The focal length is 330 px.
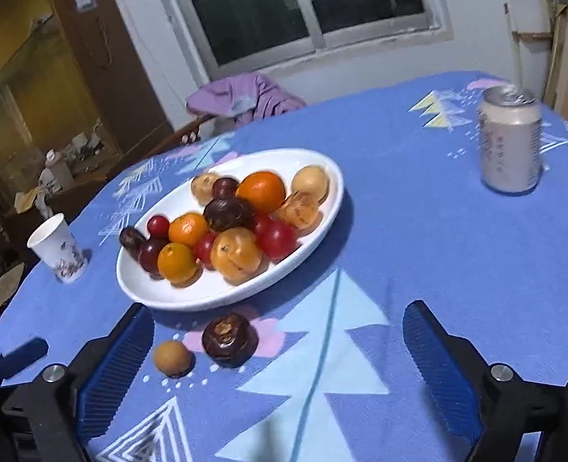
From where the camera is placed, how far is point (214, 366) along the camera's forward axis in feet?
0.75

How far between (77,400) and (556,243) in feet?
0.98

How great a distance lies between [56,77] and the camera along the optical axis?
1.05m

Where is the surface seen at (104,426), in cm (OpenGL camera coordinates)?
(-5.0, -5.6, -7.0)

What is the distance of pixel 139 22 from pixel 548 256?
5.431 ft

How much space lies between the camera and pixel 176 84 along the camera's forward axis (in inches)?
54.55

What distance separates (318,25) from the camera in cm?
122.3

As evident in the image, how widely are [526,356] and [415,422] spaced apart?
0.08m

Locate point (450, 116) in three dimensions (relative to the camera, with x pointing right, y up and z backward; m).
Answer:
(0.237, 0.159, -0.400)

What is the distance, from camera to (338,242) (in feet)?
0.96

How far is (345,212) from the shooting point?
0.32 m

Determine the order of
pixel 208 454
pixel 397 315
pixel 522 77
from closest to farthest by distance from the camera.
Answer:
pixel 208 454, pixel 397 315, pixel 522 77

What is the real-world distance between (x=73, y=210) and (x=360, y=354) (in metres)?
1.41

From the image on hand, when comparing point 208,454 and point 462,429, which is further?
point 208,454

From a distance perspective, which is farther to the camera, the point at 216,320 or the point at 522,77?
the point at 522,77

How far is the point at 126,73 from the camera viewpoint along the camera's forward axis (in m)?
1.21

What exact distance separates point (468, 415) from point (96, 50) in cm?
147.9

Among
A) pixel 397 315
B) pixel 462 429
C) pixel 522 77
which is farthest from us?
pixel 522 77

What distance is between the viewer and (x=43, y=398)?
0.06 metres

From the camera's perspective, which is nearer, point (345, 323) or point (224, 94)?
point (345, 323)

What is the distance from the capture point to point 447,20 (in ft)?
3.35

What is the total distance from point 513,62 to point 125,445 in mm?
1660

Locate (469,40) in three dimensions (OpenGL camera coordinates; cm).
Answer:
(78.0, 78.3, -102.8)
